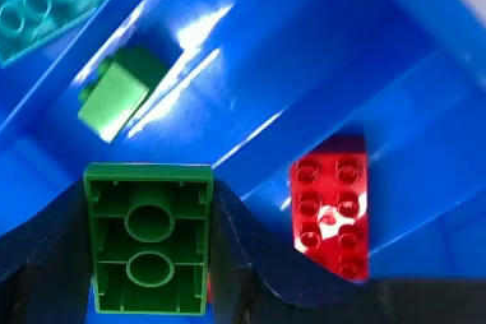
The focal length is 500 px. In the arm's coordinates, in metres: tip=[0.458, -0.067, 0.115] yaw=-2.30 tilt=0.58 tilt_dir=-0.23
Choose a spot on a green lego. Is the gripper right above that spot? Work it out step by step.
Green lego: at (149, 209)
Spot straight below the gripper: (151, 190)
Offset right in the picture ≈ 0.003 m
Offset up in the picture ≈ 0.000 m
Picture right, in the arm's axes = (cos(yaw), sin(yaw)) = (cos(-2.30), sin(-2.30)) = (-0.666, -0.746)
Picture up, in the arm's axes = (-sin(yaw), cos(yaw)) = (0.746, -0.666)
Move = offset right × picture right + offset up × picture up = 0.003 × (-0.666, -0.746) + 0.000 × (0.746, -0.666) = (-0.002, -0.002) m
Target = tip + move = (0.458, -0.067) + (-0.002, -0.002) = (0.456, -0.069) m
Distance to move = √((-0.002)² + (-0.002)²) = 0.003 m
Lined up (within 0.02 m)? 0.003 < 0.02, so yes
